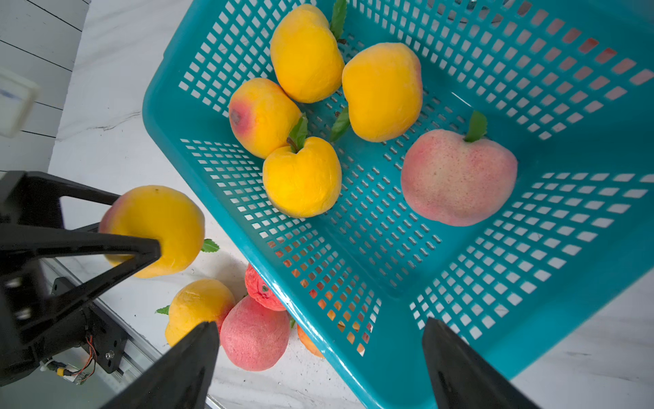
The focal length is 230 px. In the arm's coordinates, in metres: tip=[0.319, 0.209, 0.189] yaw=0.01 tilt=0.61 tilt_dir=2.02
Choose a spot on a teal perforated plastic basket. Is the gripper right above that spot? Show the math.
Teal perforated plastic basket: pixel (366, 269)
Going straight down, the gripper lands at: (364, 266)
Offset right in the picture ≈ 0.002 m
Offset up in the picture ≈ -0.002 m
Picture right, in the arm's axes = (cos(yaw), sin(yaw)) = (cos(0.01), sin(0.01)) = (1.000, 0.010)
Picture up, in the arm's axes = (-sin(yaw), cos(yaw)) = (-0.010, 1.000)
Move = offset right * picture right + offset up * picture up = 0.002 * (1.000, 0.010) + (-0.002) * (-0.010, 1.000) = (0.002, -0.002) m
Target = tip + move = (0.319, 0.209) + (0.002, -0.002) = (0.321, 0.207) m
Distance to move = sqrt(0.002^2 + (-0.002)^2) = 0.003 m
Lined up (within 0.02 m)? 0.003 < 0.02, so yes
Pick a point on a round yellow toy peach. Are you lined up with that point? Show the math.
Round yellow toy peach: pixel (153, 212)
Going straight down, the gripper lands at: (364, 266)
Offset right in the picture ≈ -0.150 m
Offset up in the picture ≈ 0.052 m
Picture right, in the arm's axes = (cos(yaw), sin(yaw)) = (cos(0.01), sin(0.01)) = (1.000, 0.010)
Picture up, in the arm's axes = (-sin(yaw), cos(yaw)) = (-0.010, 1.000)
Move = offset right * picture right + offset up * picture up = -0.150 * (1.000, 0.010) + 0.052 * (-0.010, 1.000) = (-0.151, 0.050) m
Target = tip + move = (0.319, 0.209) + (-0.151, 0.050) = (0.168, 0.259) m
Distance to move = sqrt((-0.151)^2 + 0.050^2) = 0.159 m
Lined up (within 0.02 m)? 0.159 >= 0.02, so no
